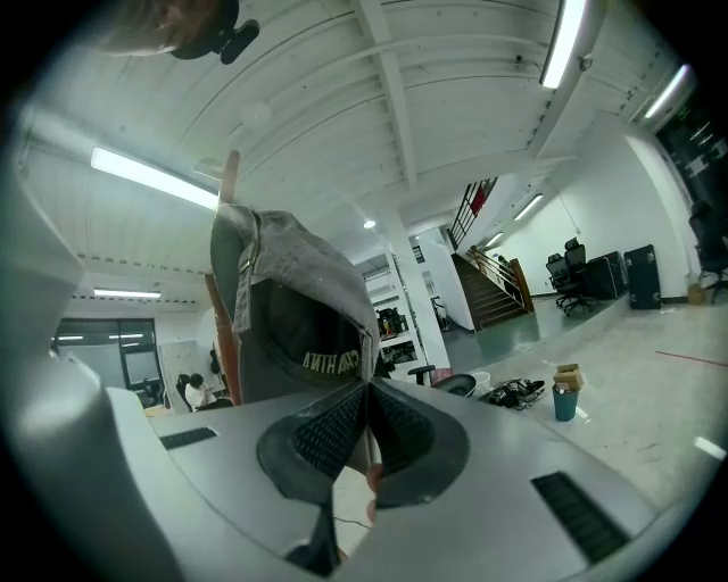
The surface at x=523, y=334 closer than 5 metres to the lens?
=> yes
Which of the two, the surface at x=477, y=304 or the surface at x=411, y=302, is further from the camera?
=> the surface at x=477, y=304
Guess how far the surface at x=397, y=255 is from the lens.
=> 1.95 metres
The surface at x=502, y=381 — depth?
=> 1.57 metres
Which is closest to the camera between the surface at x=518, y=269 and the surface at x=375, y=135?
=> the surface at x=375, y=135
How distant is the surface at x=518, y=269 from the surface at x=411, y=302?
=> 3.24 metres
